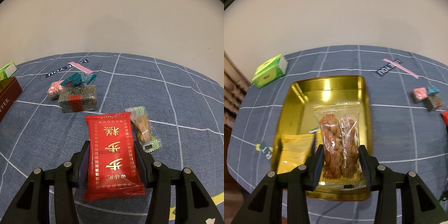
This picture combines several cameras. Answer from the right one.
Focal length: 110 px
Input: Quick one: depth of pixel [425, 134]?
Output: about 176 mm
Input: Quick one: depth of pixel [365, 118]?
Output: about 217 mm
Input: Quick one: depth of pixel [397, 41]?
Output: about 316 mm
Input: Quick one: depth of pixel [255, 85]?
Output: about 376 mm
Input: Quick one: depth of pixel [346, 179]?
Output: about 95 mm
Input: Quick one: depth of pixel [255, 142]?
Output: about 234 mm
